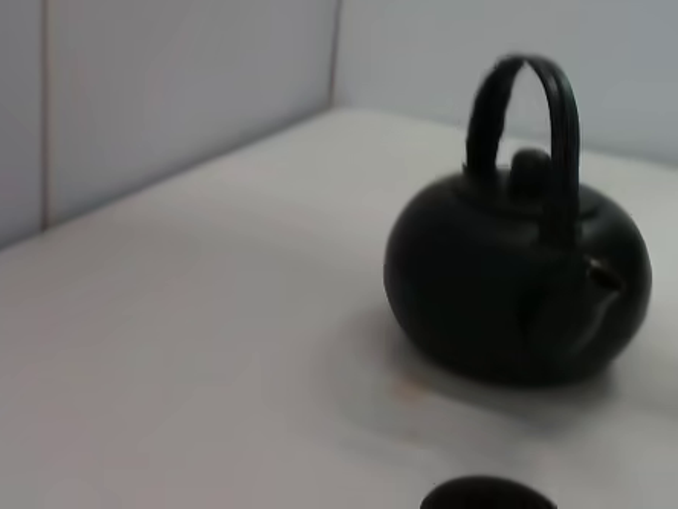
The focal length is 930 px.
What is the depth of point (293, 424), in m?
0.41
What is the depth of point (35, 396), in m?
0.41
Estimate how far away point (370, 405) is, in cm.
42.5
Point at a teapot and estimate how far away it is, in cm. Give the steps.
Position in the image: (518, 272)
Edge pixels: (441, 179), (646, 307)
Span in pixels = √((646 - 441)² + (307 - 179)²) = 242 px
True span ≈ 11.6 cm
Distance from the camera = focal length × true span / span in pixels = 930 × 11.6 / 242 = 44.6 cm
